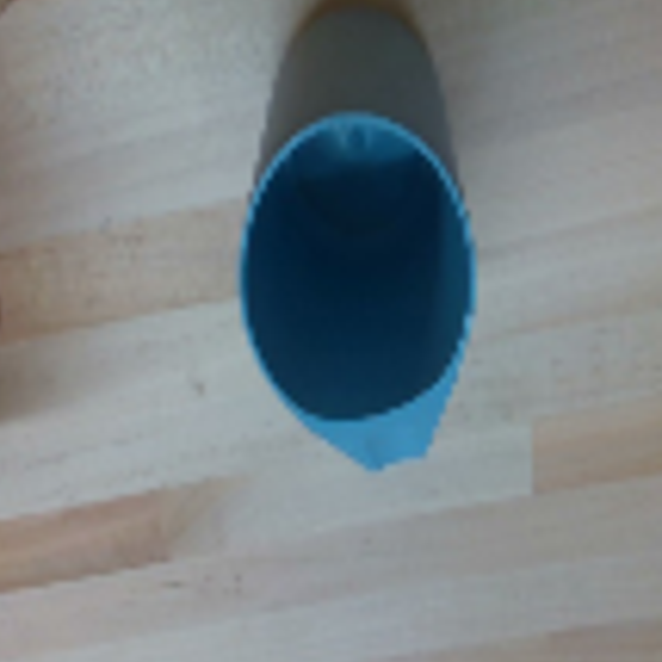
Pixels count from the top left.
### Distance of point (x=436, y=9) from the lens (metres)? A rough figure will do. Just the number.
0.31

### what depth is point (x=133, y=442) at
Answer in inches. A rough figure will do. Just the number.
15

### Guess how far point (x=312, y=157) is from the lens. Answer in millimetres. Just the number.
339

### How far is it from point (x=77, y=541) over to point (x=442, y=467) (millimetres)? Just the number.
194

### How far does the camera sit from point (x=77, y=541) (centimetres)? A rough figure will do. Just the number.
41

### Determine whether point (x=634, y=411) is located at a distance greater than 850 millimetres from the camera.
No.

